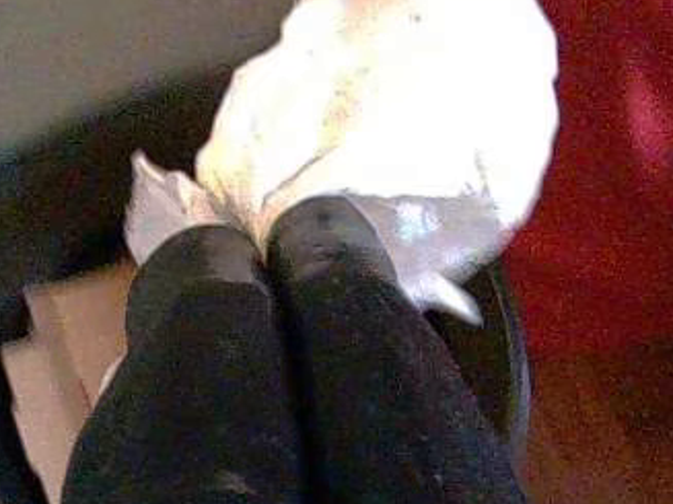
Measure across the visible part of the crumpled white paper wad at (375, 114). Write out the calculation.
Real size ≈ 4.9 cm
Edge pixels: (248, 61), (540, 184)
Size in pixels = √((540 − 248)² + (184 − 61)²) = 317 px
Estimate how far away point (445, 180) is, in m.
0.117
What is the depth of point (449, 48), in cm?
11.5
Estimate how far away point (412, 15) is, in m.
0.114
